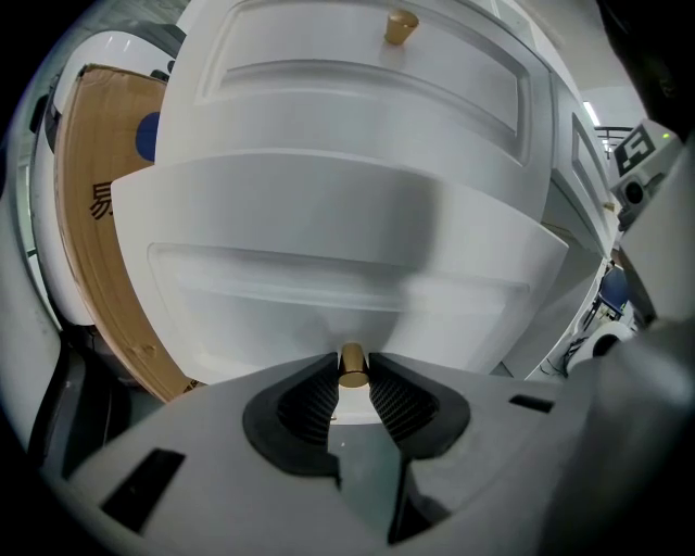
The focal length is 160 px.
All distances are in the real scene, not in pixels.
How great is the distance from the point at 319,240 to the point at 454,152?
0.11m

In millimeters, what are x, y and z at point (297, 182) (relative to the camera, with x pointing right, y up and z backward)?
(-27, 52, -81)

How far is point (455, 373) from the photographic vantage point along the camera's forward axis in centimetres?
7.1

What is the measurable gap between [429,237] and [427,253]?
1.1 centimetres

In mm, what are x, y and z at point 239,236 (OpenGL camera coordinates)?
(-66, 26, -90)

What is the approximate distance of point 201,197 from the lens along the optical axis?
0.257 ft

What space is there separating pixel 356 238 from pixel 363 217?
13 millimetres

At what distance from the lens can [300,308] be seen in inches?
4.26

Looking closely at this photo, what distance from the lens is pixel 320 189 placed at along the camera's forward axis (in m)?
0.08

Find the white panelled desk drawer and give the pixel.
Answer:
[326, 282]

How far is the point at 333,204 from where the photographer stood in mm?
88

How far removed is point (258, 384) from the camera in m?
0.07

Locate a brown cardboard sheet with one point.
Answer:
(91, 217)

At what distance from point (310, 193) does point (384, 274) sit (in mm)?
66

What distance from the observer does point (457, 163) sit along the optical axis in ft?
0.29

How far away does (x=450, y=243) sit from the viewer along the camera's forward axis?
9.9 centimetres
